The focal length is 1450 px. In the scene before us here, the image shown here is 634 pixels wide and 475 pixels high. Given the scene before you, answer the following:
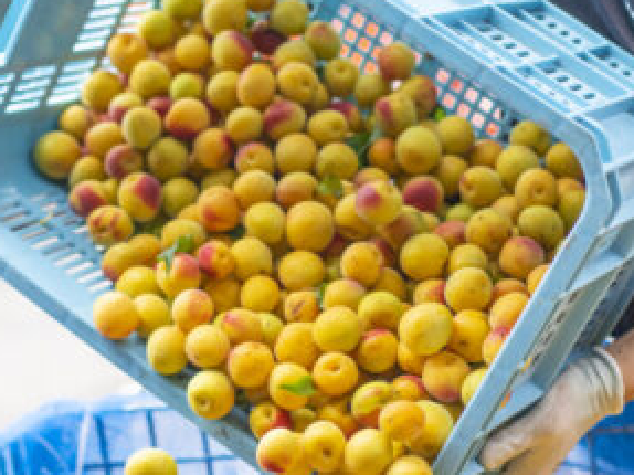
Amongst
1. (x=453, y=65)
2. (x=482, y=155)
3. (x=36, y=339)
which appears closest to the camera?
(x=453, y=65)

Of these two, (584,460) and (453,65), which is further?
(584,460)

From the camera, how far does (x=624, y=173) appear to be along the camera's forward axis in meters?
1.22

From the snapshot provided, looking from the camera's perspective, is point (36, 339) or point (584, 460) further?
point (36, 339)

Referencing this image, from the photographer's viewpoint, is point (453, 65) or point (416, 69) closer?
point (453, 65)

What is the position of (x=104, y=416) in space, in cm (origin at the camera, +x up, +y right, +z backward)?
(-19, -23, -156)

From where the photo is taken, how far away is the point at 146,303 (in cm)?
139

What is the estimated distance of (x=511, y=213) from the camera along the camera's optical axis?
4.64ft

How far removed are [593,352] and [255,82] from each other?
0.44 meters

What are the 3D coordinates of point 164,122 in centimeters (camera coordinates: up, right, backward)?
(12, -16, -152)

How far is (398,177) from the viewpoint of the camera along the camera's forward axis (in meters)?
1.50

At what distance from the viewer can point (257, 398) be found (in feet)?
4.51

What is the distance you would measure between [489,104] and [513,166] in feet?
0.49

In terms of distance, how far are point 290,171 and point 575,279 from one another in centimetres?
37

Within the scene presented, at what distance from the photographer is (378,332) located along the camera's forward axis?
1.35 metres

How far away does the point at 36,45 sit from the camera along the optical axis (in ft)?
5.18

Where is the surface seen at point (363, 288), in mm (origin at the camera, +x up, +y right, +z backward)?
(-49, 45, -1403)

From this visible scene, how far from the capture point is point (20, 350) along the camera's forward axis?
4.84 metres

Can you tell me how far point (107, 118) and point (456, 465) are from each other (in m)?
0.57

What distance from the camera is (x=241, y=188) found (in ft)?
4.80

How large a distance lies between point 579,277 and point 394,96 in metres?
0.35

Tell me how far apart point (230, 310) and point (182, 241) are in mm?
84

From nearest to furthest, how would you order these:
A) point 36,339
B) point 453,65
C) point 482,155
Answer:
point 453,65 → point 482,155 → point 36,339
